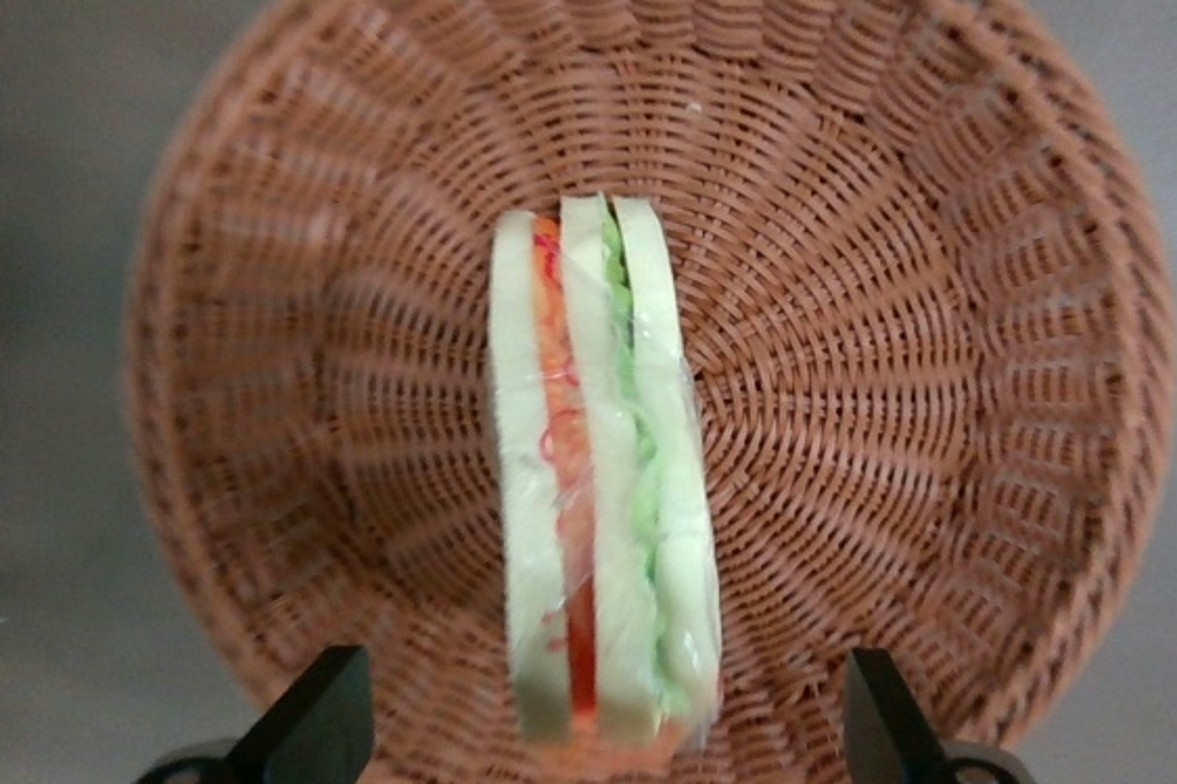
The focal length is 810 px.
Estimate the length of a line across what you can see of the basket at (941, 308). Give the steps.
Actual span ≈ 28.9 cm
Opposite edges: (128, 384), (1173, 384)
Span in the image = 1173 − 128 = 1045 px
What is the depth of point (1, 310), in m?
0.282
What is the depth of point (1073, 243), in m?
0.218
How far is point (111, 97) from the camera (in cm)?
26.7
